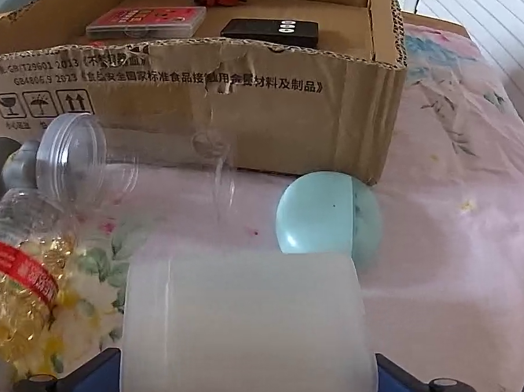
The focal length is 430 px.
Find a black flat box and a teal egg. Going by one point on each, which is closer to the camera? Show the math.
Black flat box: at (269, 32), depth: about 27.6 cm
Teal egg: at (327, 220), depth: about 19.0 cm
Compare the depths: 19.0 < 27.6
Closer to the camera: teal egg
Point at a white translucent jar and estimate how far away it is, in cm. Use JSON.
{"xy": [242, 341], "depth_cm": 11.4}
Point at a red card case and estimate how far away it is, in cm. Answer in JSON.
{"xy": [143, 23], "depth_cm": 29.3}
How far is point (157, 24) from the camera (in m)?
0.291
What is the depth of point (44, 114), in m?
0.218
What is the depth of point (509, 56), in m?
0.421
